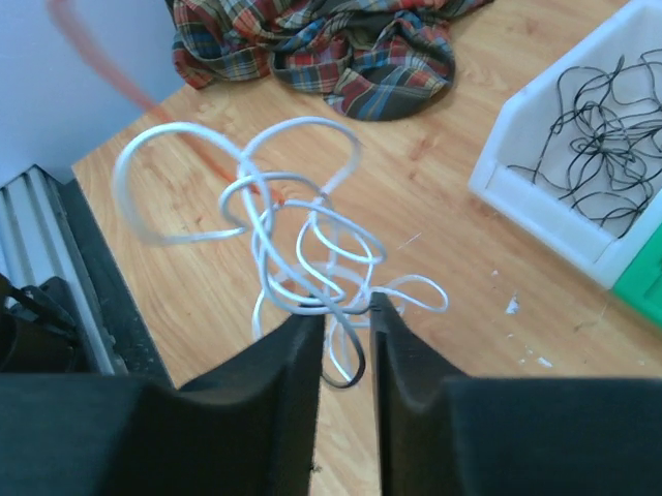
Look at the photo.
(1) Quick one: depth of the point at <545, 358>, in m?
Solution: 0.27 metres.
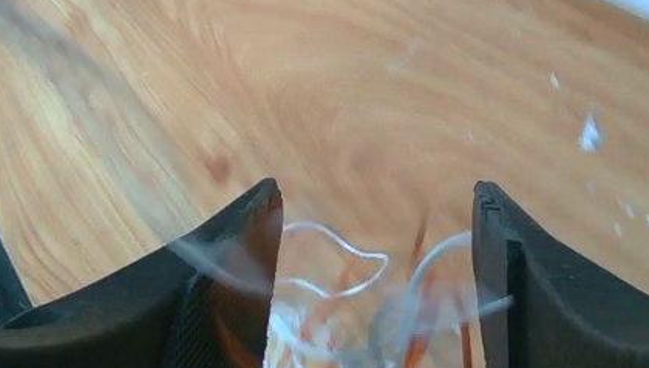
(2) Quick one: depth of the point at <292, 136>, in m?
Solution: 0.31 metres.
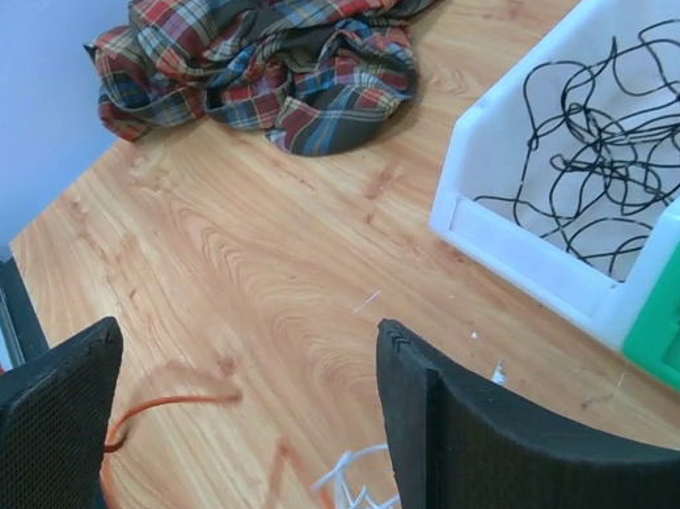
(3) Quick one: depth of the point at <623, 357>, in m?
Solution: 0.29 metres.
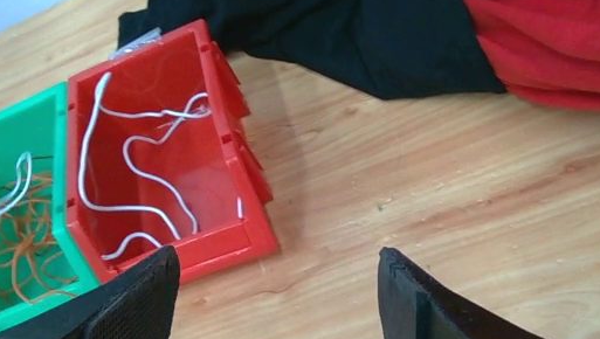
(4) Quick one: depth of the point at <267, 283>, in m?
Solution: 0.34 metres.
